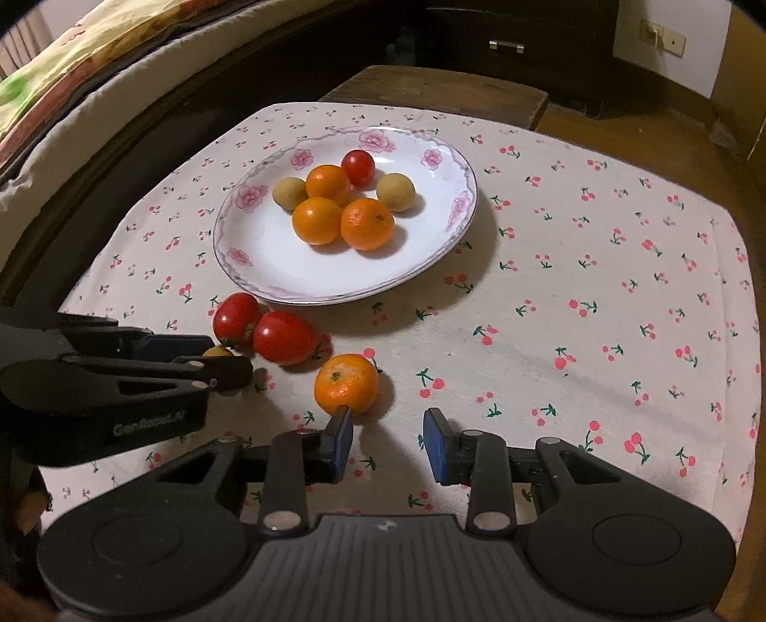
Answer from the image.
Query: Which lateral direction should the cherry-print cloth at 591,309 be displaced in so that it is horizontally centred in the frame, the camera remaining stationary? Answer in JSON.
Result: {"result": "left"}
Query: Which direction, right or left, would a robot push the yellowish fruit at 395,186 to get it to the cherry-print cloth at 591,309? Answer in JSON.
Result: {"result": "right"}
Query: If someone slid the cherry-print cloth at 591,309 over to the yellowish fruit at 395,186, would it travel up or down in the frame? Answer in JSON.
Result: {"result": "up"}
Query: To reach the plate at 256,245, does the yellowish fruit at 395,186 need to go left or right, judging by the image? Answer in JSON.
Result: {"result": "left"}
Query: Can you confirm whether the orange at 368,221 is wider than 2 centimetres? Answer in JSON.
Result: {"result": true}
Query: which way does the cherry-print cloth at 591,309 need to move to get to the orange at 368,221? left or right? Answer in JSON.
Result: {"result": "left"}
